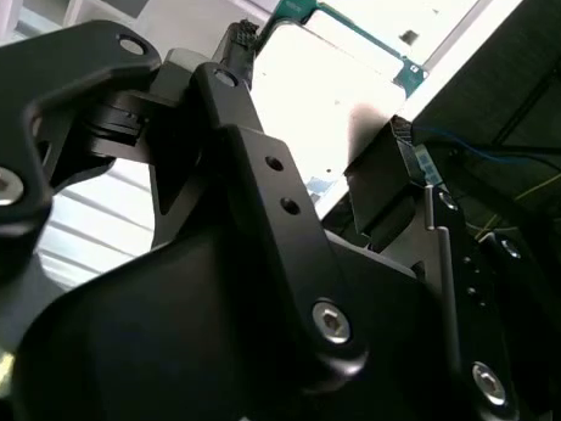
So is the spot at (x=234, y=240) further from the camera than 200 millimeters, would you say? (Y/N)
N
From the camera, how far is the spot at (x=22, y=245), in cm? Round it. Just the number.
6
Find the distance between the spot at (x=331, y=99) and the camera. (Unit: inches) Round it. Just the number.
6
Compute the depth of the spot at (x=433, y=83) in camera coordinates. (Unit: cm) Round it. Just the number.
31
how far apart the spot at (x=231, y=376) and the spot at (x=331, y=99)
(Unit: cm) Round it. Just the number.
10
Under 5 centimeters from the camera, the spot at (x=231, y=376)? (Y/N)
N
